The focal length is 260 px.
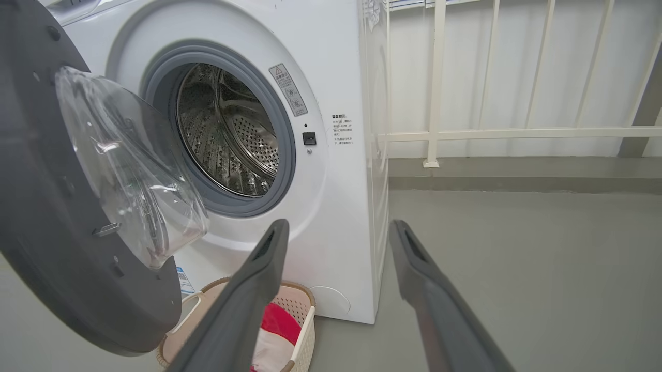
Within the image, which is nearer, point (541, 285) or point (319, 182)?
point (319, 182)

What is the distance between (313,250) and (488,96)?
1260 mm

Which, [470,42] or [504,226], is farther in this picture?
[470,42]

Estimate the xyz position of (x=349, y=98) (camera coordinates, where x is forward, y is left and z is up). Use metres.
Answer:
(0.380, -0.030, 0.163)

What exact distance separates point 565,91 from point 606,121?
267mm

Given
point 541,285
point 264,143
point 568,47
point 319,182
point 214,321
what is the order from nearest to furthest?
point 214,321, point 319,182, point 541,285, point 264,143, point 568,47

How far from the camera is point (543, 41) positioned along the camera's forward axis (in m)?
0.99

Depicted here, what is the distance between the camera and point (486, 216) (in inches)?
39.83

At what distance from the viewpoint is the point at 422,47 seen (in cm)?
121.0

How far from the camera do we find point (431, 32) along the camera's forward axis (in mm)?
1170

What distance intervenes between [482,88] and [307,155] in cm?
121.1

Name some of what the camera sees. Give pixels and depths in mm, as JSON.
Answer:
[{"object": "machine", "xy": [341, 78], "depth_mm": 370}, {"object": "white railing", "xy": [436, 87], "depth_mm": 1154}]

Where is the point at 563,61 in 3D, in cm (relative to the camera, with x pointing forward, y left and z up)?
(110.0, -107.2, 66.7)

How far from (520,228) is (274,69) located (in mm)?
985

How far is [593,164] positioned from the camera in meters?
1.15

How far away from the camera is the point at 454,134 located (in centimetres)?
125.5

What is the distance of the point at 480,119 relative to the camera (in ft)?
4.00

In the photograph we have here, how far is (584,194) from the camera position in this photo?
3.478 ft
